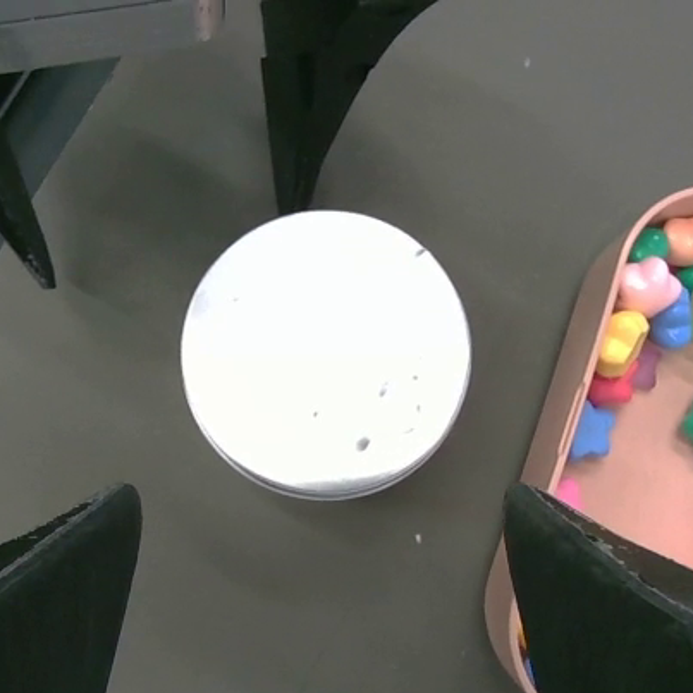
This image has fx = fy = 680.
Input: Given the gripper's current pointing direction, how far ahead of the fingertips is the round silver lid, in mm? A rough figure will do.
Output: 59 mm
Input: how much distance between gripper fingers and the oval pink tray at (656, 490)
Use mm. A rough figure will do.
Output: 160 mm
